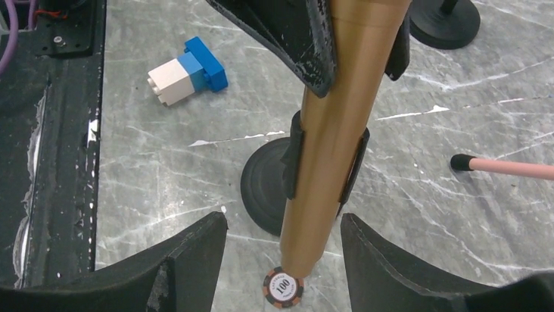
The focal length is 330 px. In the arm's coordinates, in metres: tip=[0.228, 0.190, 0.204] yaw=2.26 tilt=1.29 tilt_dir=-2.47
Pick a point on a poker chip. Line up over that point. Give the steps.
Poker chip: pixel (281, 287)
Where the gripper would land: (280, 255)
Error right in the image ≈ 0.002 m
Error up in the image ≈ -0.008 m
Image right, in the arm's axes = (cos(yaw), sin(yaw)) = (cos(2.26), sin(2.26)) = (-0.636, 0.772)
Image up, in the arm's axes = (-sin(yaw), cos(yaw)) = (-0.772, -0.636)
Move = error right × image right + error up × image up = 0.002 × (-0.636, 0.772) + (-0.008) × (-0.772, -0.636) = (0.005, 0.007) m
Target = tip + move = (0.228, 0.190) + (0.005, 0.007) = (0.233, 0.197) m
Distance to move = √(0.005² + 0.007²) = 0.009 m
Lined up before the move (within 0.02 m)? 0.009 < 0.02, so yes
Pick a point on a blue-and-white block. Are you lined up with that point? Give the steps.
Blue-and-white block: pixel (192, 73)
Where the gripper would land: (280, 255)
Error right in the image ≈ -0.107 m
Error up in the image ≈ 0.228 m
Image right, in the arm's axes = (cos(yaw), sin(yaw)) = (cos(2.26), sin(2.26)) = (-0.636, 0.772)
Image up, in the arm's axes = (-sin(yaw), cos(yaw)) = (-0.772, -0.636)
Move = error right × image right + error up × image up = -0.107 × (-0.636, 0.772) + 0.228 × (-0.772, -0.636) = (-0.108, -0.228) m
Target = tip + move = (0.228, 0.190) + (-0.108, -0.228) = (0.120, -0.038) m
Distance to move = √((-0.108)² + (-0.228)²) = 0.252 m
Lined up (within 0.02 m)? 0.252 ≥ 0.02, so no
